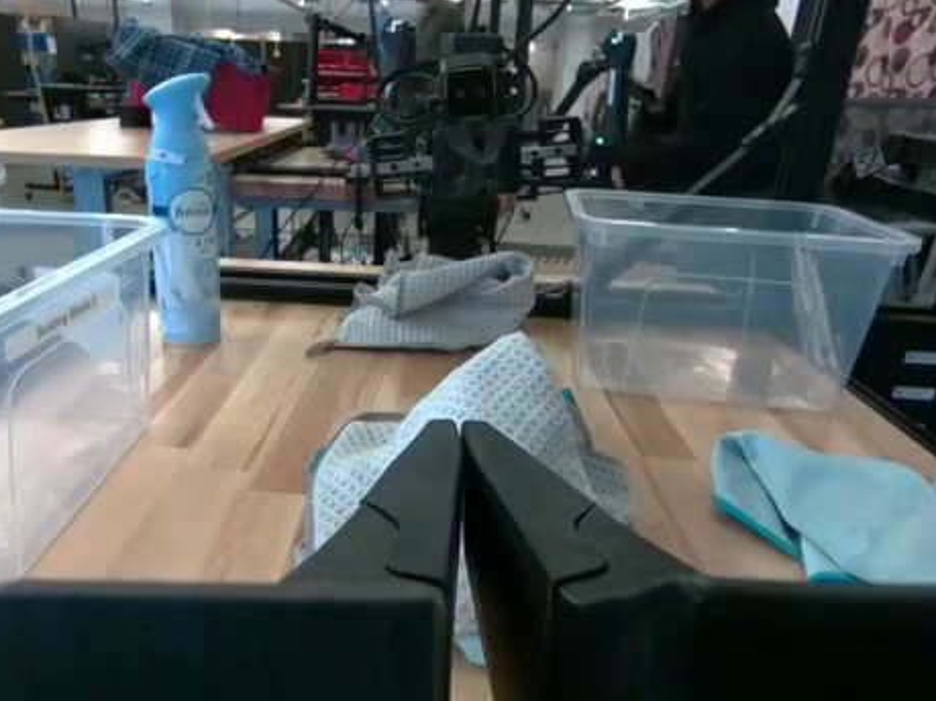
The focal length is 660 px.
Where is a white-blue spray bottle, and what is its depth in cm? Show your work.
Location: (180, 170)
Edges: (173, 77), (194, 343)
Size in pixels = √((194 - 173)² + (343 - 77)²) = 267 px
Physical size ≈ 24.0 cm
Distance = focal length · physical size / size in pixels = 660 · 24.0 / 267 = 59.3 cm
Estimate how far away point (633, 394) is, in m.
0.572
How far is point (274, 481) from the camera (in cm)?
42.8
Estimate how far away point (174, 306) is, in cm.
62.5
